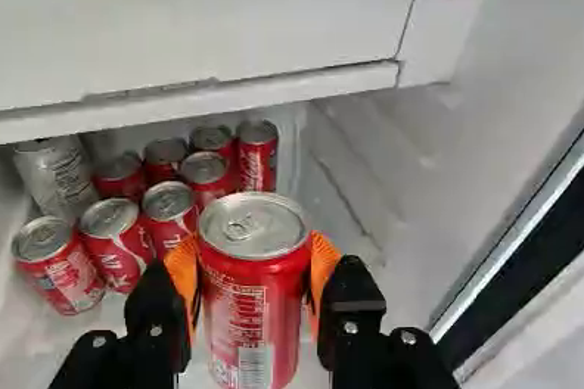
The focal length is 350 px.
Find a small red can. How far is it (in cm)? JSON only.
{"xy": [114, 230], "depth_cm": 33.0}
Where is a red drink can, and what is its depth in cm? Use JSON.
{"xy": [258, 137], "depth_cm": 42.9}
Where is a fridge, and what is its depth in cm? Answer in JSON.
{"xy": [457, 9], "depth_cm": 22.5}
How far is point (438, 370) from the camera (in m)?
0.111
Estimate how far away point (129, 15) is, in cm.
18.0
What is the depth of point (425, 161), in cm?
30.8
